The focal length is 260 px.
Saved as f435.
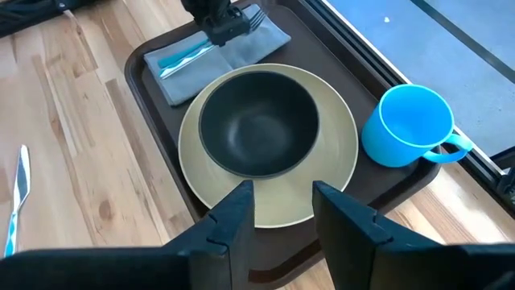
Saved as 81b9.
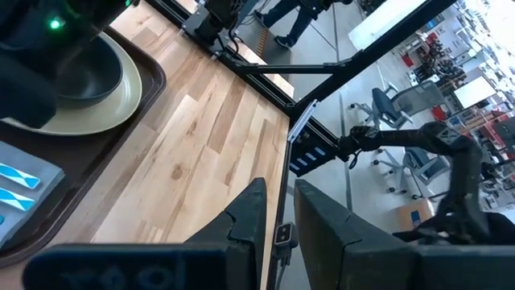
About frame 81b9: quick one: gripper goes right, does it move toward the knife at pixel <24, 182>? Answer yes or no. No
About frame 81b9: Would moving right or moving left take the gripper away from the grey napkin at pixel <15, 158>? Right
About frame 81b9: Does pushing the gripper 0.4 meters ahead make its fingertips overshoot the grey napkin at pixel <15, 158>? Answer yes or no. Yes
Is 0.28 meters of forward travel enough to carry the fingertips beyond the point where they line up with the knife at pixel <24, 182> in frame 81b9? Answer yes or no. Yes
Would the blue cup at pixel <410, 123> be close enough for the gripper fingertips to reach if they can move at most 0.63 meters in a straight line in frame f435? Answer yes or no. Yes
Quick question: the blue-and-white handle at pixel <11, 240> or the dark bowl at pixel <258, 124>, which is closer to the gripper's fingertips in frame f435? The dark bowl
